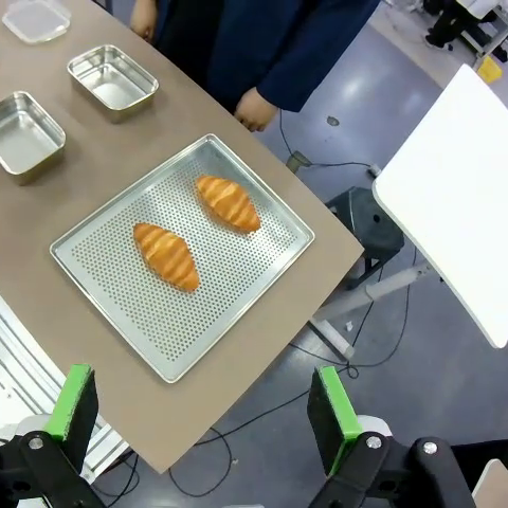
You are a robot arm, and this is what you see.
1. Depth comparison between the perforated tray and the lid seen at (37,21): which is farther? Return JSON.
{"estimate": "lid"}
